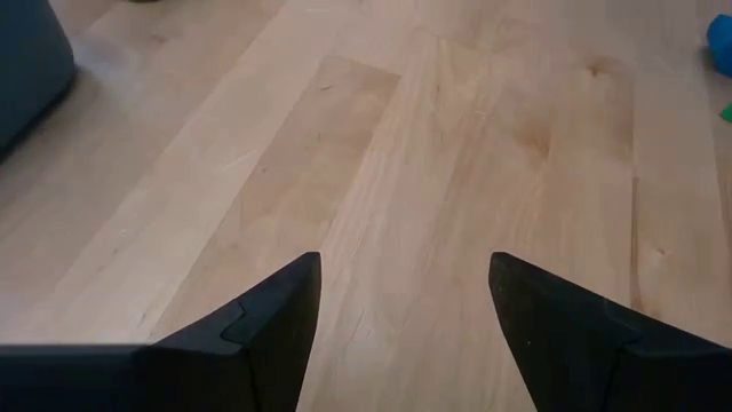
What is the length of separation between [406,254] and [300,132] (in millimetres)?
87

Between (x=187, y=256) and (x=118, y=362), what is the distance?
0.137 m

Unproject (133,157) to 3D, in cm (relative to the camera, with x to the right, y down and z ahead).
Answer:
(-11.7, -2.6, 18.3)

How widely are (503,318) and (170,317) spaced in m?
0.127

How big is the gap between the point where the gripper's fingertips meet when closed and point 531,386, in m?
0.043

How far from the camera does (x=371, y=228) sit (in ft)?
0.572

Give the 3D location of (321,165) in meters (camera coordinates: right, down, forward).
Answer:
(-0.024, -0.023, 0.189)

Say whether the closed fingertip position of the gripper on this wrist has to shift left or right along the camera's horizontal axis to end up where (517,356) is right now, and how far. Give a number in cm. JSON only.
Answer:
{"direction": "right", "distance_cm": 2.6}

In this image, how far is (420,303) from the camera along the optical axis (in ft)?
0.522

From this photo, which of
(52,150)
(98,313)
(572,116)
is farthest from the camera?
(572,116)

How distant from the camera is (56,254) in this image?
15.7 cm

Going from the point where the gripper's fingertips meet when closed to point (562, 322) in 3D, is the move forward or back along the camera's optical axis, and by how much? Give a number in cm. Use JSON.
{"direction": "back", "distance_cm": 3.9}

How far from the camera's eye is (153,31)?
22.6 cm

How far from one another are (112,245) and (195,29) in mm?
146

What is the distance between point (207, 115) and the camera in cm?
19.8

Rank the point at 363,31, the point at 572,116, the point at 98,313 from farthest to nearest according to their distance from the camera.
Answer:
the point at 363,31
the point at 572,116
the point at 98,313

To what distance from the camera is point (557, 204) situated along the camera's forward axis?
0.189 metres

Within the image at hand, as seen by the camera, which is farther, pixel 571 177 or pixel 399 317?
pixel 571 177

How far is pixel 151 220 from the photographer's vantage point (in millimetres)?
167

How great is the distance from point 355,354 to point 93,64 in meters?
0.216

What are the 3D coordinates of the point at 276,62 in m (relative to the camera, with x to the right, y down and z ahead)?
(-0.056, -0.089, 0.222)

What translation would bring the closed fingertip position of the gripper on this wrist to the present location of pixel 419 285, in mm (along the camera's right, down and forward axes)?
(12, 14, 53)

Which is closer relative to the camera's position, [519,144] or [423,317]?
[423,317]

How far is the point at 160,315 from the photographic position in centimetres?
14.8

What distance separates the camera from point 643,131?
8.59 inches

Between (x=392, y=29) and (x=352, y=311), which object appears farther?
(x=392, y=29)

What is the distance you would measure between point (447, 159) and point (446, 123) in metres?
0.025
